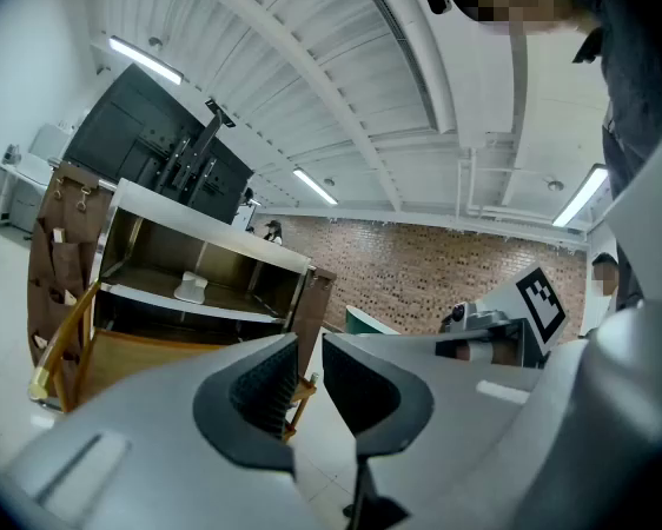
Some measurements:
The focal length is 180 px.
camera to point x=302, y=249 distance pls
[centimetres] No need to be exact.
About 490 centimetres.
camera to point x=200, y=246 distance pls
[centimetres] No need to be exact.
About 81 centimetres.
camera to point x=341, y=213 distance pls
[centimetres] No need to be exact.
About 444 centimetres.
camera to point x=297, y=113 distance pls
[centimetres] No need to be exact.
About 198 centimetres.
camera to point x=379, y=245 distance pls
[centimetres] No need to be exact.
About 368 centimetres.
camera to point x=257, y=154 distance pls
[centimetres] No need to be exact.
About 326 centimetres.
